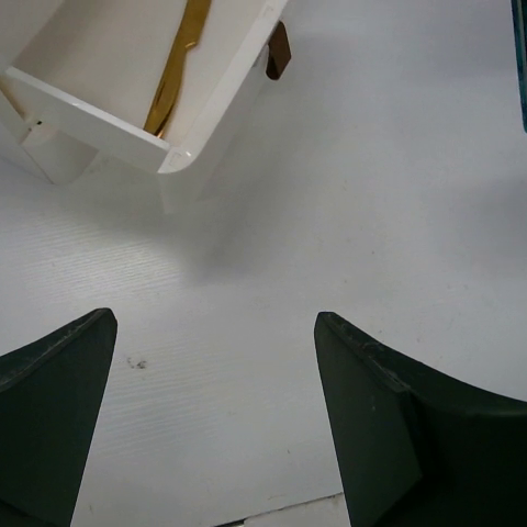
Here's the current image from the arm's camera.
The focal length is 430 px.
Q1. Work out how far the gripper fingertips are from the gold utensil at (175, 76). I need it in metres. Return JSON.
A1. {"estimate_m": 0.243}

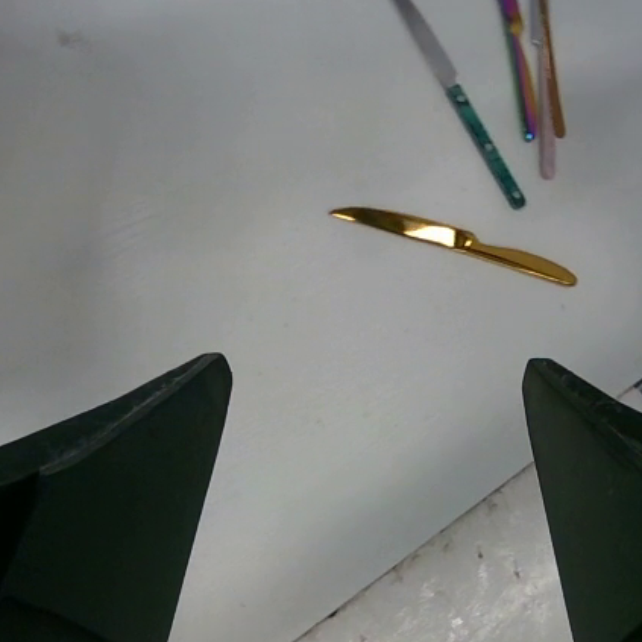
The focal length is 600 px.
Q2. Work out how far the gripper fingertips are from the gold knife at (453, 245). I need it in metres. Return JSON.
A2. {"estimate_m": 0.338}

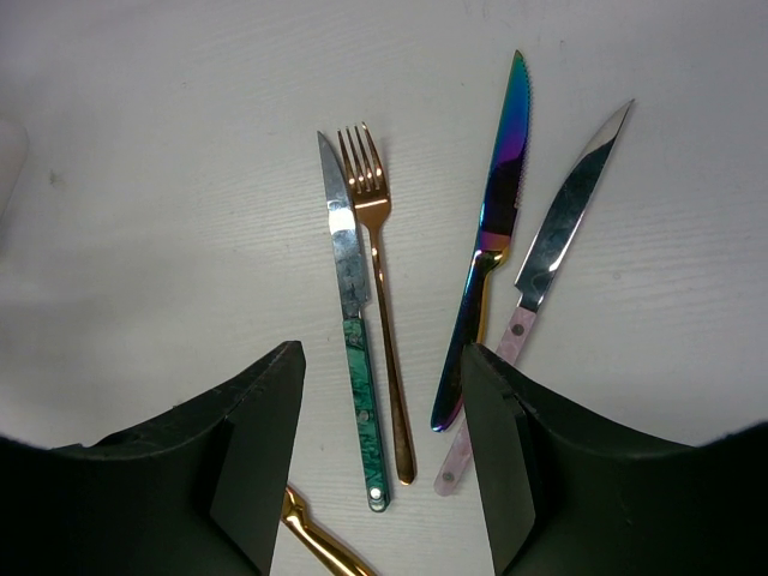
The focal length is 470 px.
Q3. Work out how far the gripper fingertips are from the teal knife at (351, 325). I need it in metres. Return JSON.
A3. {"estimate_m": 0.138}

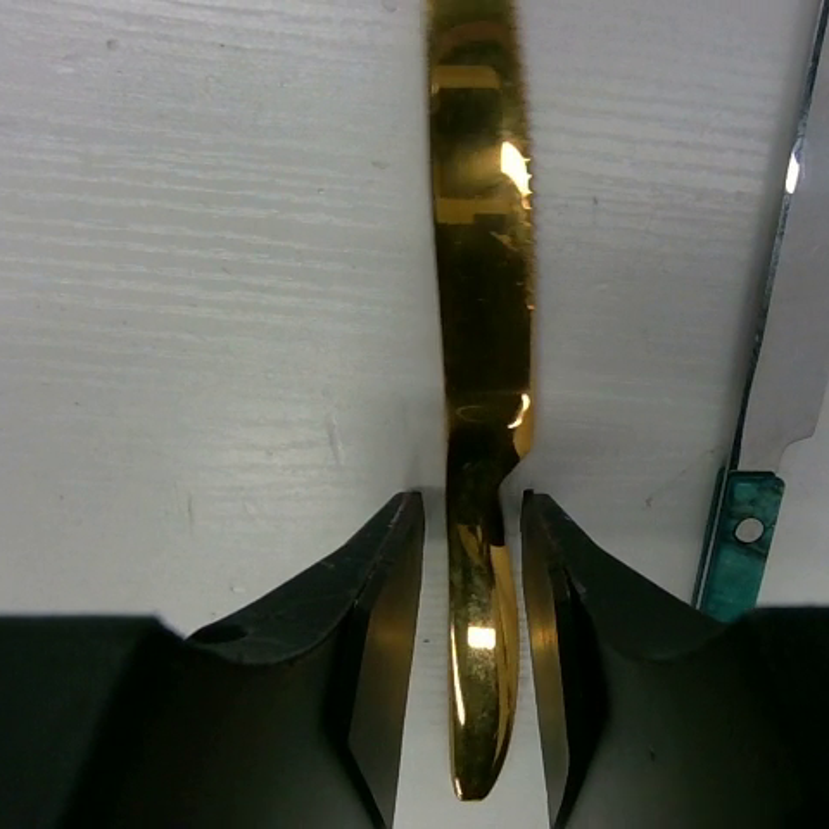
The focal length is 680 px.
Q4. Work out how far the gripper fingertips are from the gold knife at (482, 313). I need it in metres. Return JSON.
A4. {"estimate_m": 0.043}

